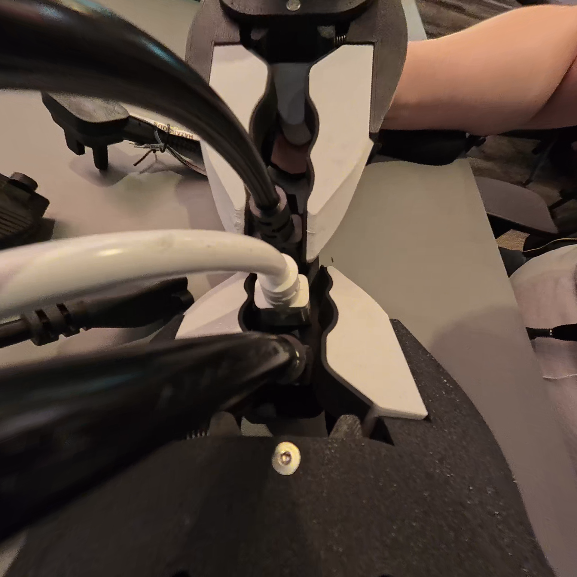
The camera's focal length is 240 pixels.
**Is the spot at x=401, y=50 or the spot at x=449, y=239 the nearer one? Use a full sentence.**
Of the spot at x=401, y=50 and the spot at x=449, y=239, the one in front from the camera's view is the spot at x=401, y=50.

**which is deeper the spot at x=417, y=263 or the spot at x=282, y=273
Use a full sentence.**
Of the spot at x=417, y=263 and the spot at x=282, y=273, the more remote from the camera is the spot at x=417, y=263.

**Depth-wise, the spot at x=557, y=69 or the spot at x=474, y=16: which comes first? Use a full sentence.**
Between the spot at x=557, y=69 and the spot at x=474, y=16, the one more in the foreground is the spot at x=557, y=69.

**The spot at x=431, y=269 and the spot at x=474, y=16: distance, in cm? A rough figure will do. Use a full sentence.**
The actual distance between the spot at x=431, y=269 and the spot at x=474, y=16 is close to 379 centimetres.

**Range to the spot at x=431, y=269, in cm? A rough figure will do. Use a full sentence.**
The camera is separated from the spot at x=431, y=269 by 20 centimetres.

